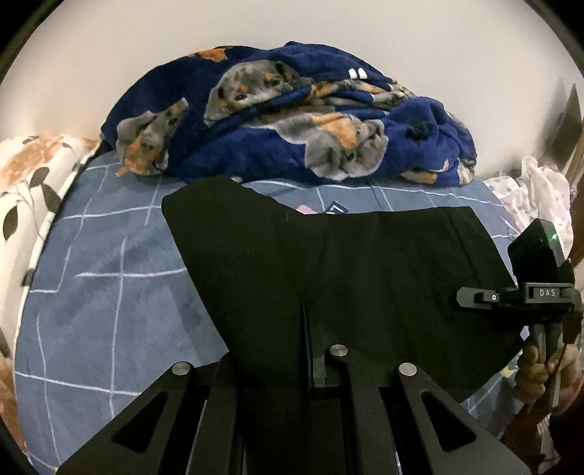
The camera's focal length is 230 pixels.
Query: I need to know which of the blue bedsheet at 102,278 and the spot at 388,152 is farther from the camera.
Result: Probably the spot at 388,152.
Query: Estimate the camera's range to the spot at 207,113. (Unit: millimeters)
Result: Looks like 228 mm.
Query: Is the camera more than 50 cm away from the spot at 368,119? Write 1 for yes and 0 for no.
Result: 0
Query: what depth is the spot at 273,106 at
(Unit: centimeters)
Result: It's roughly 24.7 cm from the lens.
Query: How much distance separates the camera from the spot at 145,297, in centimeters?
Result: The spot at 145,297 sits about 18.5 cm away.
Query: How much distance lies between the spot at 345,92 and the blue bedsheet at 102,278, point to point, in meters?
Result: The distance is about 0.418 m.
